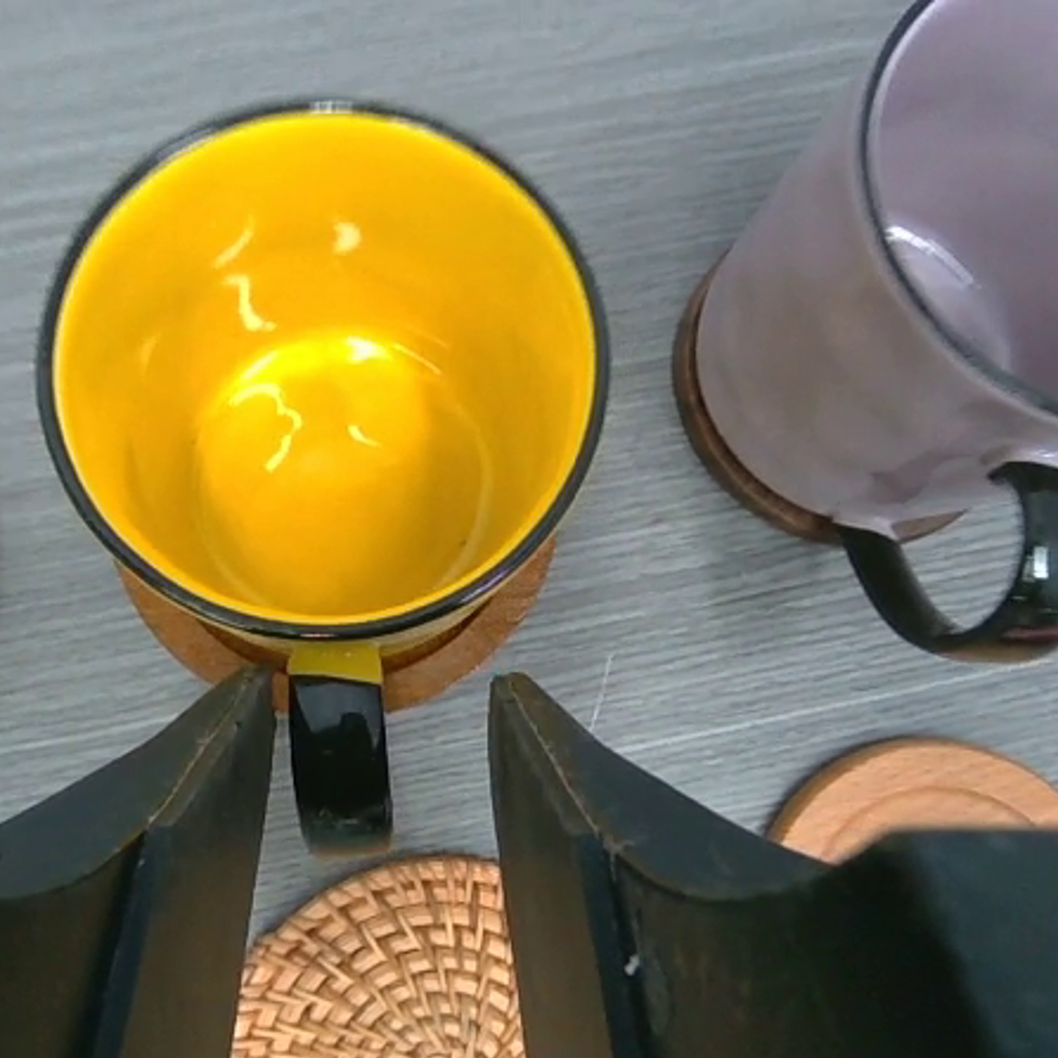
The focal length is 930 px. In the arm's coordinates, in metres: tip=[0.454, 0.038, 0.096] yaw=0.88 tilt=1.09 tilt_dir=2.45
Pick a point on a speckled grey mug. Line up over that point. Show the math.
Speckled grey mug: at (929, 332)
Spot straight below the gripper: (378, 690)
Error right in the picture ≈ 0.086 m
Error up in the picture ≈ 0.054 m
Picture right, in the arm's axes = (cos(yaw), sin(yaw)) = (cos(0.88), sin(0.88)) = (0.637, 0.771)
Picture up, in the arm's axes = (-sin(yaw), cos(yaw)) = (-0.771, 0.637)
Move = error right × picture right + error up × picture up = 0.086 × (0.637, 0.771) + 0.054 × (-0.771, 0.637) = (0.013, 0.101) m
Goal = tip + move = (0.454, 0.038) + (0.013, 0.101) = (0.467, 0.139) m
Length of the move = √(0.013² + 0.101²) = 0.102 m
Lined up before the move (within 0.02 m)? 0.102 ≥ 0.02, so no
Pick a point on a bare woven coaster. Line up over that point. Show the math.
Bare woven coaster: at (382, 1007)
Spot straight below the gripper: (378, 690)
Error right in the picture ≈ 0.002 m
Error up in the picture ≈ -0.065 m
Picture right, in the arm's axes = (cos(yaw), sin(yaw)) = (cos(0.88), sin(0.88)) = (0.637, 0.771)
Picture up, in the arm's axes = (-sin(yaw), cos(yaw)) = (-0.771, 0.637)
Move = error right × picture right + error up × picture up = 0.002 × (0.637, 0.771) + (-0.065) × (-0.771, 0.637) = (0.051, -0.040) m
Goal = tip + move = (0.454, 0.038) + (0.051, -0.040) = (0.505, -0.002) m
Length of the move = √(0.051² + (-0.040)²) = 0.065 m
Lined up before the move (within 0.02 m)? 0.065 ≥ 0.02, so no
